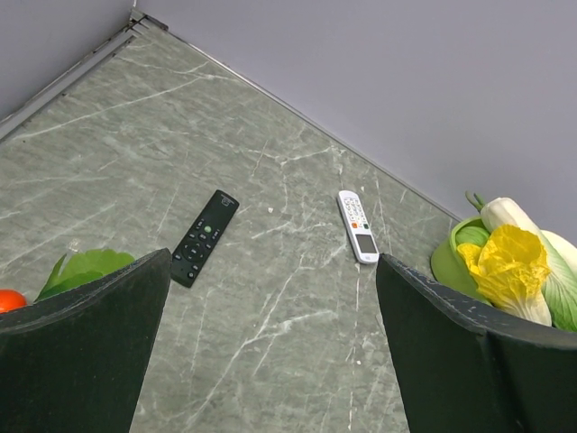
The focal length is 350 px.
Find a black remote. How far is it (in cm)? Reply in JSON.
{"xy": [191, 254], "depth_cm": 42.8}
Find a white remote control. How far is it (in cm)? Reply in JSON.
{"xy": [361, 238], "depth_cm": 60.7}
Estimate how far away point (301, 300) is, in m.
0.496
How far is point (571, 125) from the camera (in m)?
0.668
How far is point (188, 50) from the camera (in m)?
0.672
